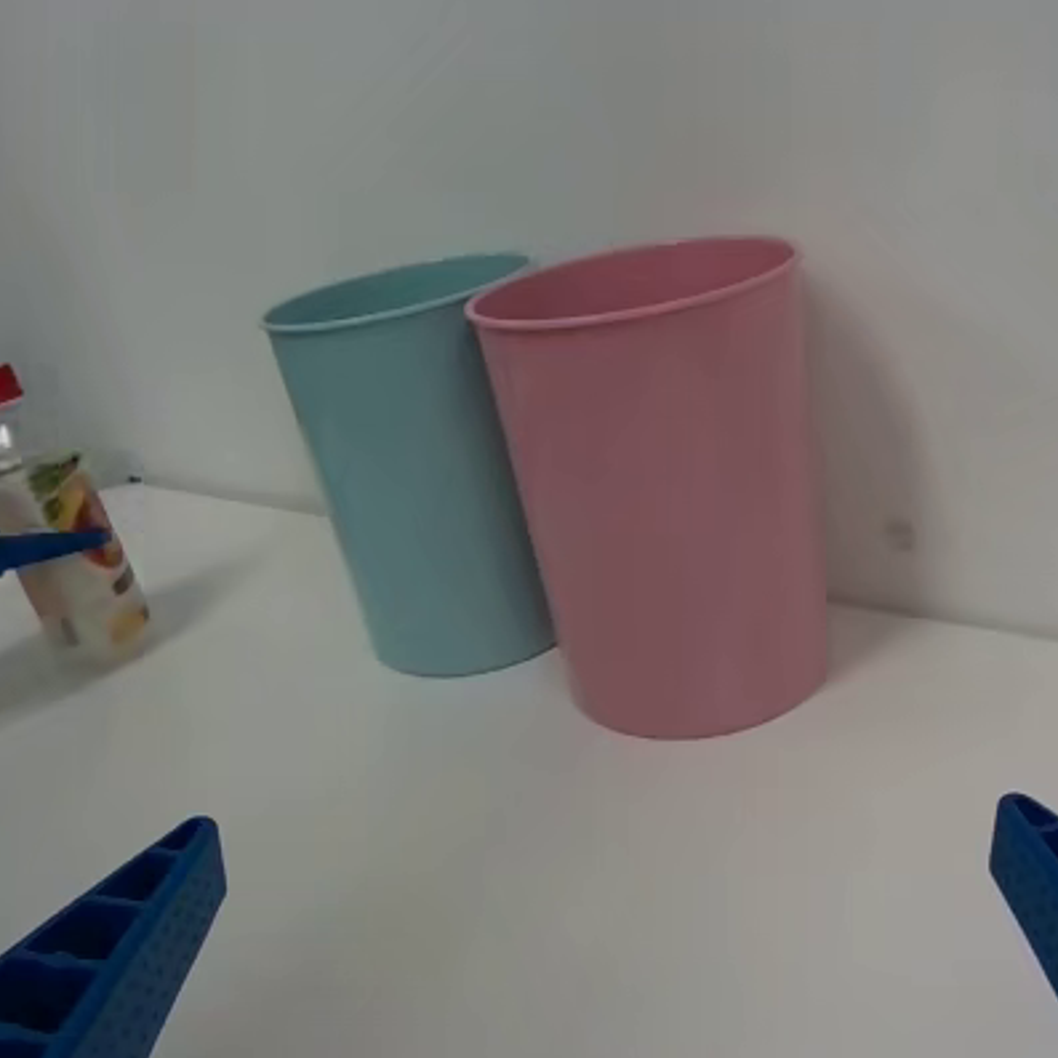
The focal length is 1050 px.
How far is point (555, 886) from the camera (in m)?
0.456
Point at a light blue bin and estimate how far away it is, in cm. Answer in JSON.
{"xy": [414, 465], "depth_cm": 57.1}
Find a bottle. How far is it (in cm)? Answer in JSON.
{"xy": [67, 574], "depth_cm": 71.2}
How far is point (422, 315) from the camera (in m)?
0.538
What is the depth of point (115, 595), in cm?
73.1
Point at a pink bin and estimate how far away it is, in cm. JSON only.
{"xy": [664, 481], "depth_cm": 47.0}
